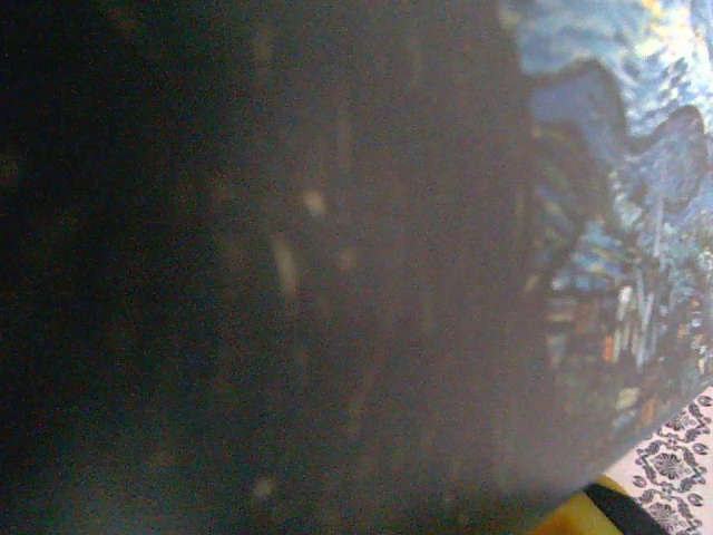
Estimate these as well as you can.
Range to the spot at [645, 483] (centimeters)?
54.4cm

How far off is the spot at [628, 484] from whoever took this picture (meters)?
0.553m

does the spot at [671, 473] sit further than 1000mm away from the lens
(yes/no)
no

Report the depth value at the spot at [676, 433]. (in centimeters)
54.9cm

